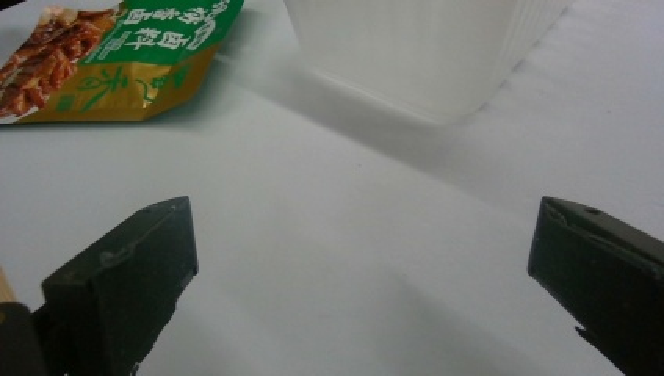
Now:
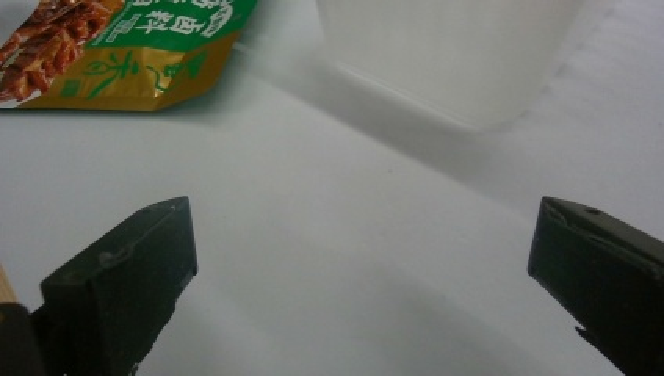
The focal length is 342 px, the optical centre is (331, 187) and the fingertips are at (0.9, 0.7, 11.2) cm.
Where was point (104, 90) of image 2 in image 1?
[96, 103]
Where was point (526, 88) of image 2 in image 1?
[478, 82]
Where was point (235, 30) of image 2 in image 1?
[216, 43]
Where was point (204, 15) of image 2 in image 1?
[189, 30]
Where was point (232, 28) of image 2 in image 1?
[213, 41]
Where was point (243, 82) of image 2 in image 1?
[225, 90]
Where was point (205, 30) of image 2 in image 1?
[190, 44]
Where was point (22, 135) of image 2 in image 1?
[20, 148]
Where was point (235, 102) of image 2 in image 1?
[218, 109]
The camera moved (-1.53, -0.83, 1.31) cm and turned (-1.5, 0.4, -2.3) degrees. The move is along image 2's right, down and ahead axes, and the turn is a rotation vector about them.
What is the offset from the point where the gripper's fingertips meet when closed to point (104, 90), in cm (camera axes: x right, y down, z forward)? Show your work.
Same point in image 1: (96, 103)
Lens distortion: small
Without the rotation = (96, 103) rotated by (1.5, -0.4, 2.3) degrees = (95, 83)
Parallax in x = 95 − 104 = -9 px, too small to triangulate
Depth by eye ≈ 23.0 cm
Right of the camera ≈ -15.5 cm
Down from the camera ≈ -6.6 cm
From the fingertips = (right, down, depth) − fingertips = (-15.5, -6.6, 23.0) − (0.9, 0.7, 11.2) = (-16.4, -7.3, 11.8) cm
Between the fingers? no
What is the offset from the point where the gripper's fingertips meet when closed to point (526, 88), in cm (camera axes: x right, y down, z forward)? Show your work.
Same point in image 1: (478, 82)
Lens distortion: small
Without the rotation = (478, 82) rotated by (1.5, -0.4, 2.3) degrees = (481, 78)
Parallax in x = 481 − 526 = -45 px
Pixels from centre = 481 − 331 = 150 px
Depth = (focal length × move right − pixels from centre × move ahead) / parallax = (342 × (-1.53) − 150 × 1.31) / (-45) = (-523.26 − 196.5) / (-45) = -719.76 / (-45) = 16.0 cm
Right of the camera = (x − centre x) × depth / focal length = (526 − 331) × 16.0 / 342 = 9.1 cm
Down from the camera = (y − centre y) × depth / focal length = (88 − 187) × 16.0 / 342 = -4.6 cm
From the fingertips = (right, down, depth) − fingertips = (9.1, -4.6, 16.0) − (0.9, 0.7, 11.2) = (8.2, -5.3, 4.8) cm
Between the fingers? no
